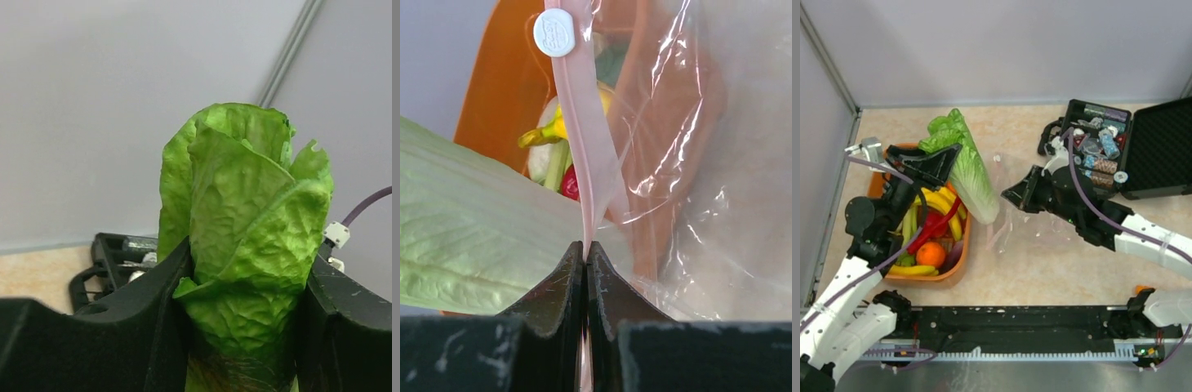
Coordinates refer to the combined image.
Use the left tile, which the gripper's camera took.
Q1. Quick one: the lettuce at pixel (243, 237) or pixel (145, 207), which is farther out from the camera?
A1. pixel (145, 207)

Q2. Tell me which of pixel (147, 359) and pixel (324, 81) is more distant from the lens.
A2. pixel (324, 81)

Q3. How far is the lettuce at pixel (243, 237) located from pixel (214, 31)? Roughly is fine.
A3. 755 mm

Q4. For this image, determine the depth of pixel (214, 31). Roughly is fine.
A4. 750 mm

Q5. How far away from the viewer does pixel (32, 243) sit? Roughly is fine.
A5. 739 mm

